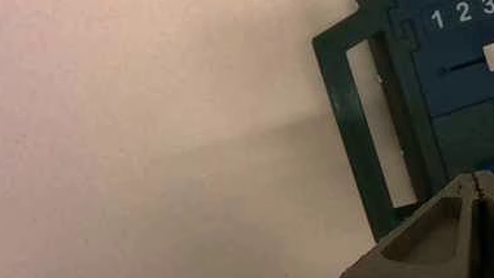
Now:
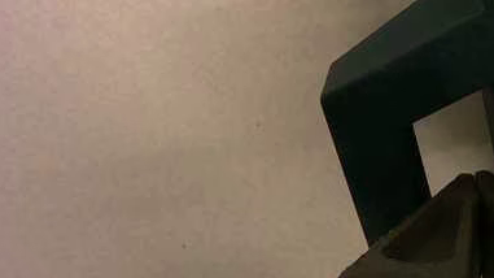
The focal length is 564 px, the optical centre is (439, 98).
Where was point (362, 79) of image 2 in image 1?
[334, 29]
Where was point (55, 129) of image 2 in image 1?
[142, 137]
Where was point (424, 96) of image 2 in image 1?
[358, 35]
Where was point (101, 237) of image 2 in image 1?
[157, 213]
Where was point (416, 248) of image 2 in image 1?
on the gripper
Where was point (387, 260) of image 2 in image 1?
on the gripper
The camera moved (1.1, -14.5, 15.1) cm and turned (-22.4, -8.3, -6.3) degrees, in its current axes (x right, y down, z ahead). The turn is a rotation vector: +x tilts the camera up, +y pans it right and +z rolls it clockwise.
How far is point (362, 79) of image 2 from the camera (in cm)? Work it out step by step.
Same point in image 1: (334, 29)
Lens distortion: small
With the camera's turn undone = (334, 29) rotated by (22.4, 8.3, 6.3) degrees = (431, -225)
Shift in y = -225 - 79 = -304 px
Pixels from centre = -225 - 98 = -323 px
Depth = (focal length · move down - pixels from centre · move ahead) / shift = (564 · (-14.5) - (-323) · 15.1) / (-304) = (-8178 - (-4877.3)) / (-304) = -3300.7 / (-304) = 10.9 cm
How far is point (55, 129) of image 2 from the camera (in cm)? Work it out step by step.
Same point in image 1: (142, 137)
Lens distortion: too large to triangulate
Estimated depth ≈ 20.4 cm
